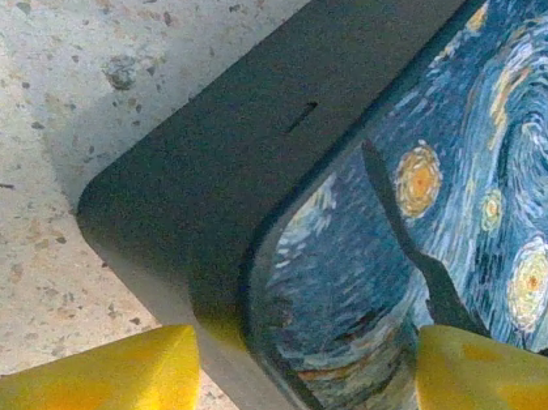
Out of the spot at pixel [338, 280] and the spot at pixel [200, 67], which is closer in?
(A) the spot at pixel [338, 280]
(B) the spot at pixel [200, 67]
(A)

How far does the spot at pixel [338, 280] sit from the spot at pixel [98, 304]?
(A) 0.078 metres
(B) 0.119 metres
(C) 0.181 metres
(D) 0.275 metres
(A)

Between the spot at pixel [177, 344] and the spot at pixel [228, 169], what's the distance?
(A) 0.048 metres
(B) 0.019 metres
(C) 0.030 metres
(C)

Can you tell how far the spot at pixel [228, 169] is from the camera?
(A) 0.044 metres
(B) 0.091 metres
(B)

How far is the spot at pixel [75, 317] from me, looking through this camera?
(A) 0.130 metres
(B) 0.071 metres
(A)

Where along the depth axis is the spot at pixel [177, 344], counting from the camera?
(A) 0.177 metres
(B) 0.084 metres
(B)

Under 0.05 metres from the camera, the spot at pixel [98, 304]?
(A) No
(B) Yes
(A)

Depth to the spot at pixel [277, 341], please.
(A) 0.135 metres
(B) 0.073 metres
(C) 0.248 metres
(B)

